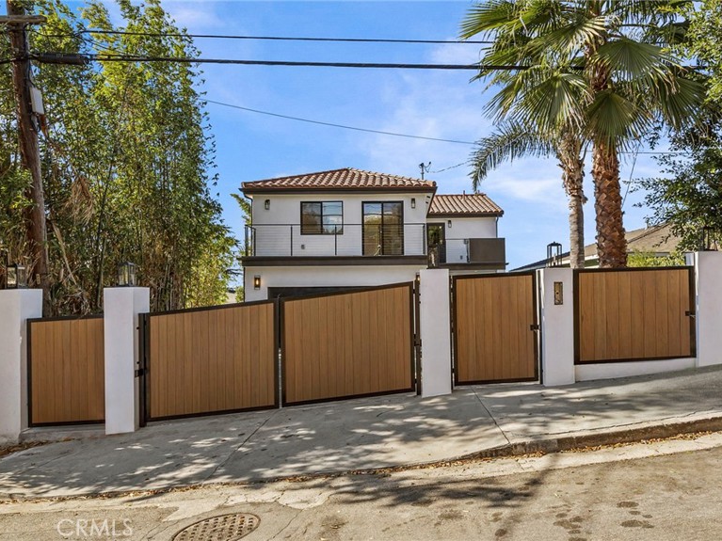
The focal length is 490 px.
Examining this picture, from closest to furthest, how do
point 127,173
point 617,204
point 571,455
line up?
point 571,455, point 617,204, point 127,173

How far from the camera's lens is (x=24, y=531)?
4164 mm

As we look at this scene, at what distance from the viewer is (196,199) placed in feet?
40.7

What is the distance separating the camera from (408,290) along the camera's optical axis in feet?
23.3

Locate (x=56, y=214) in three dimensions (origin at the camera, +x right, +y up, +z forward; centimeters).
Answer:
(-516, 96, 856)

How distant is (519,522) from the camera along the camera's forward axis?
133 inches

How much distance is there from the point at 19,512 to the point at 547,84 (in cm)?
863

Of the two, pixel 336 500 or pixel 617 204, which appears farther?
pixel 617 204

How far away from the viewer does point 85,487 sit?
5035 mm

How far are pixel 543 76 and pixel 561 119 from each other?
3.27ft

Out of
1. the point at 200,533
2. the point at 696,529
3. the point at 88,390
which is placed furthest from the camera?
the point at 88,390

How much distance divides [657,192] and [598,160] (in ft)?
7.03

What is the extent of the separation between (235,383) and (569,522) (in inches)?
199

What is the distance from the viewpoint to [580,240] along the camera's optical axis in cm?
1175

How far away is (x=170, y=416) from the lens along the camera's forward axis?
280 inches

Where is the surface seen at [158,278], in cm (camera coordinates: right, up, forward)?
(-472, -20, 1169)

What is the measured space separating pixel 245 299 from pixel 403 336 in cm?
1128

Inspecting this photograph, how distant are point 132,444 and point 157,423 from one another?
0.85 metres

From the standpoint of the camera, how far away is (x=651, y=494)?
11.9 feet

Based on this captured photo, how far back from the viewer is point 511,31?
25.9 ft

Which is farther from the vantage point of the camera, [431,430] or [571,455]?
[431,430]

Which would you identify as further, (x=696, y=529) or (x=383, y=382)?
(x=383, y=382)

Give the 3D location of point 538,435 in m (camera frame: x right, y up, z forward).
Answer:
(1.78, -1.65, 4.89)
